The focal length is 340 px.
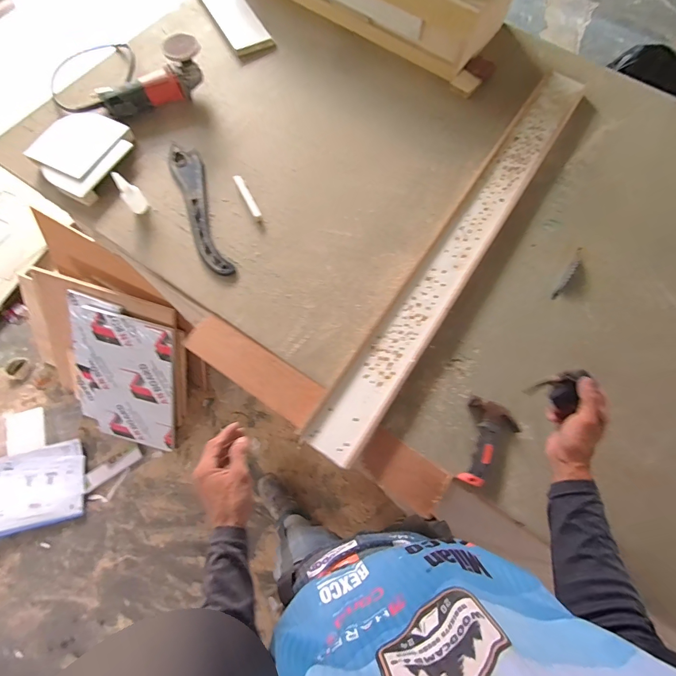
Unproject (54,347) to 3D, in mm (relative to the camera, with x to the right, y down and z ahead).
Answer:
(-1076, 38, 1302)

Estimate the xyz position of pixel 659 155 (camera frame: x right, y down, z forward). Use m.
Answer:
(0.838, -0.475, 0.895)

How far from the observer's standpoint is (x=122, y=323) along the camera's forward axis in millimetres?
1115

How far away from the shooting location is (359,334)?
0.709 m

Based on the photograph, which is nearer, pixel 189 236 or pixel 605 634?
pixel 605 634

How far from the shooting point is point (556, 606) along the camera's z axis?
35.5 cm

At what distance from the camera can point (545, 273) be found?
0.755 metres

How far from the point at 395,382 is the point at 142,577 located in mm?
1241

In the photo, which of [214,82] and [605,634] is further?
[214,82]

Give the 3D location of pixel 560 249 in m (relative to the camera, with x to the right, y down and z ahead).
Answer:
(0.500, -0.198, 0.772)

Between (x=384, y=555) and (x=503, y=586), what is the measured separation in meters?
0.142

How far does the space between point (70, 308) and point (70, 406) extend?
47.1 cm

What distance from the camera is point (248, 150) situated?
2.774ft

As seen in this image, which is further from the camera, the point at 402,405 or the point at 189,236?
the point at 189,236

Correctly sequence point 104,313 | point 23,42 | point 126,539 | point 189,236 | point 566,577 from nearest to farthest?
point 566,577
point 189,236
point 104,313
point 126,539
point 23,42

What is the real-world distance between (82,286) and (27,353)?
22.01 inches

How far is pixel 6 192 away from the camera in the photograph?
1.522 meters

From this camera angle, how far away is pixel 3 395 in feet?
4.488

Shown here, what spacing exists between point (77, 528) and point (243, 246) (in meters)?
1.268

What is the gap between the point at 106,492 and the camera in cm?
128.2

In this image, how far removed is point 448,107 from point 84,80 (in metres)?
0.950

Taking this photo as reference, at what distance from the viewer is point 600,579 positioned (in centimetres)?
40.9

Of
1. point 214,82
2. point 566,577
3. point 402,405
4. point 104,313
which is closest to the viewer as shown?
point 566,577
